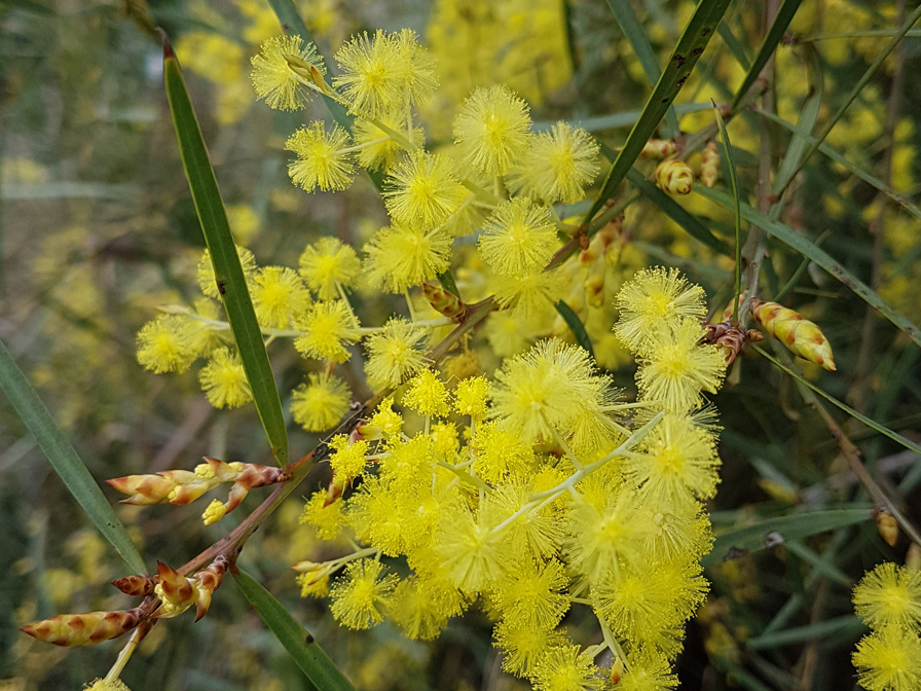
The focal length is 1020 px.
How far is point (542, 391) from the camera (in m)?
0.097
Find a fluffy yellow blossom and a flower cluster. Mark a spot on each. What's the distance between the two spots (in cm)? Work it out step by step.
Fluffy yellow blossom: pixel (491, 130), depth ≈ 11.0 cm
Flower cluster: pixel (419, 242), depth ≈ 10.7 cm
Gap in the image plane ≈ 1.4 cm
Depth gap = 11.0 - 10.7 = 0.3 cm
Distance = √(gap in the image plane² + depth gap²) = √(1.4² + 0.3²) = 1.4 cm
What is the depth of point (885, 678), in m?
0.112
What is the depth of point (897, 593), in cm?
11.5
